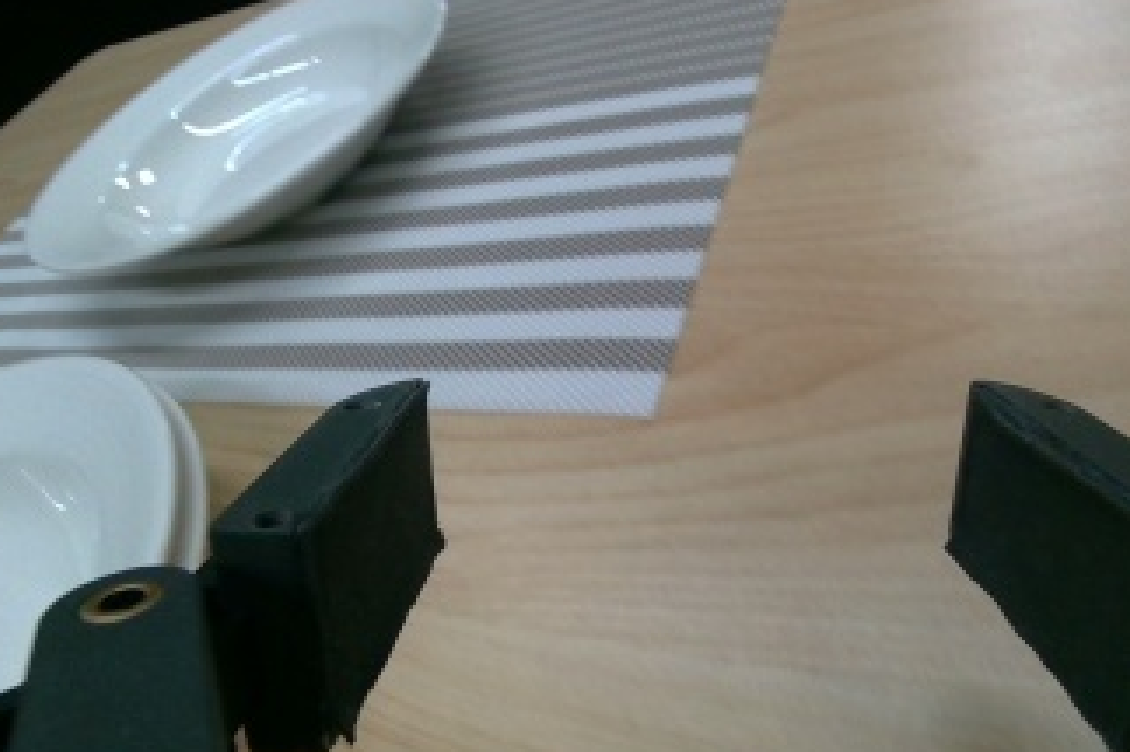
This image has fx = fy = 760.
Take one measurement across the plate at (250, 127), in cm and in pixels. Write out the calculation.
True size ~ 19.4 cm
Opposite edges: (31, 254), (441, 20)
Apparent size = sqrt((441 - 31)**2 + (254 - 20)**2) = 472 px
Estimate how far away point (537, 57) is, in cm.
34.2
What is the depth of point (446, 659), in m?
0.173
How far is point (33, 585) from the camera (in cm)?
20.7
